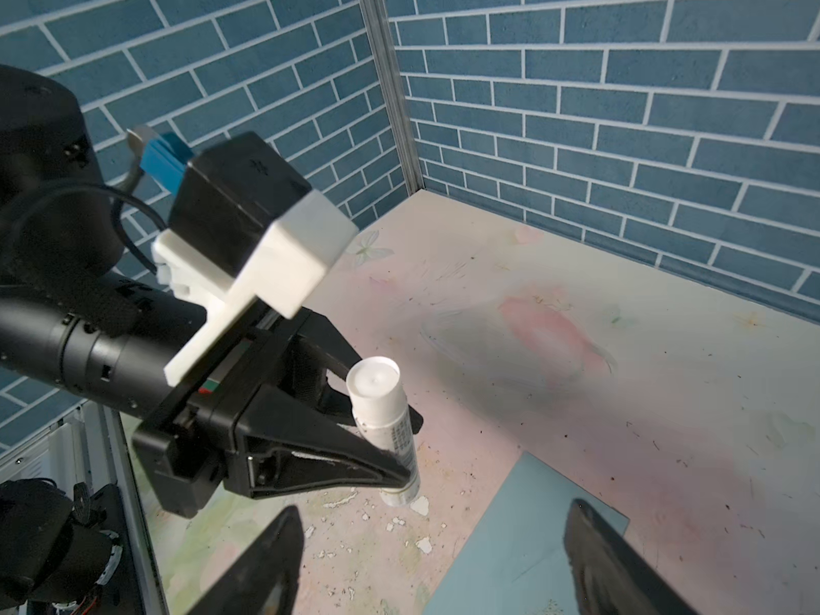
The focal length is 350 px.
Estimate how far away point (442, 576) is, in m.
0.330
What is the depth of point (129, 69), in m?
0.470
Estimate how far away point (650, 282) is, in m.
0.507
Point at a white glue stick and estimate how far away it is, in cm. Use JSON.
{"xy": [375, 387], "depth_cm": 14.7}
